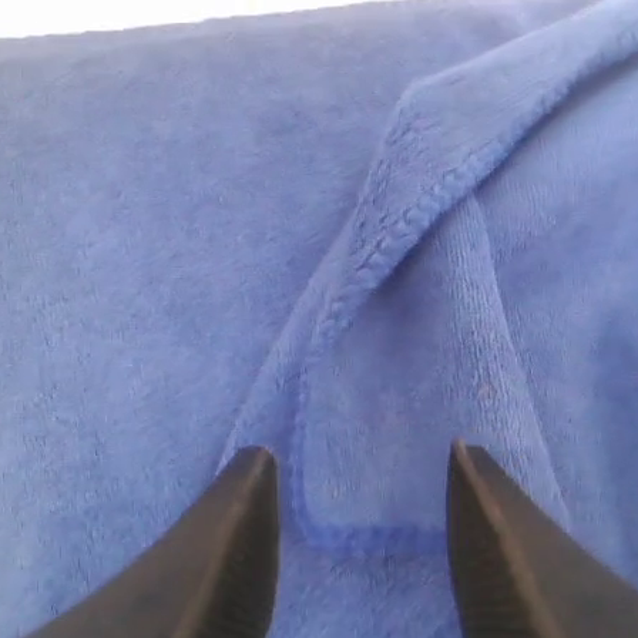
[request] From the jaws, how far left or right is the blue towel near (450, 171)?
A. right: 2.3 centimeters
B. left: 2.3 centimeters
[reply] A
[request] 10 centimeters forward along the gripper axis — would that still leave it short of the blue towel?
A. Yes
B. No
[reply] B
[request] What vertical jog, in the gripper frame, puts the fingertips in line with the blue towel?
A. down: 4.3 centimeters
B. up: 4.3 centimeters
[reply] B
